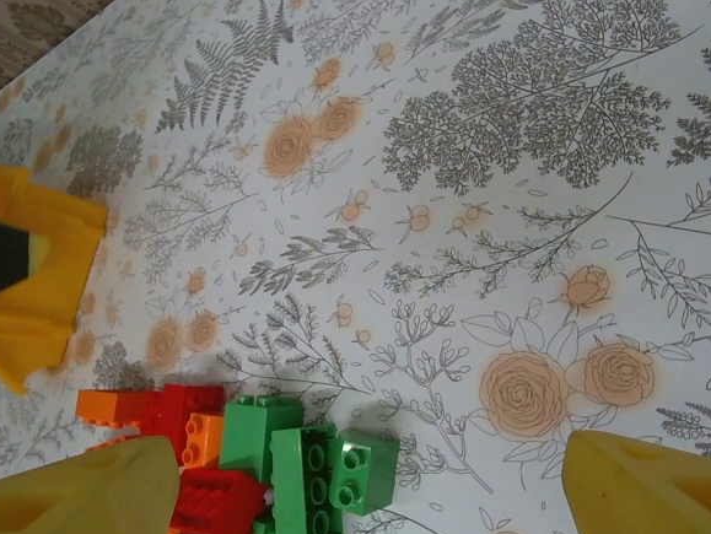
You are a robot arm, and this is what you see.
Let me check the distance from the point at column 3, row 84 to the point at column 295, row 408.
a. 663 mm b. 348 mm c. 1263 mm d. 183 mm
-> a
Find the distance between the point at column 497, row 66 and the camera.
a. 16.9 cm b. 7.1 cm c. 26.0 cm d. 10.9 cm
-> c
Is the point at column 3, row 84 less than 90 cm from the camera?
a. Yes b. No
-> a
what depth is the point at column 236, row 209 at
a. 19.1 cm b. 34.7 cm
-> b
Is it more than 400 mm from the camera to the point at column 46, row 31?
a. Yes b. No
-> a
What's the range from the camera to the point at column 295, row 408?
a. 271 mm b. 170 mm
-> a
